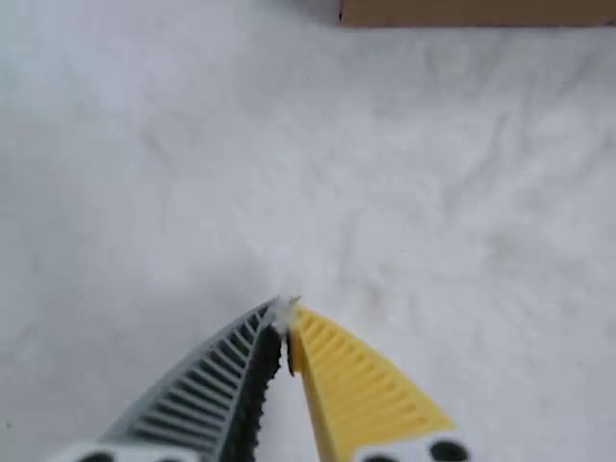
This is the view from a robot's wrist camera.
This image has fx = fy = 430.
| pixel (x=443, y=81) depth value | 14.9 cm |
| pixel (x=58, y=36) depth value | 15.8 cm |
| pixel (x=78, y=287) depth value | 14.4 cm |
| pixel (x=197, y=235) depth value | 14.5 cm |
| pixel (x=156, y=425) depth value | 8.5 cm |
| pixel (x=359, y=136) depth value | 14.7 cm |
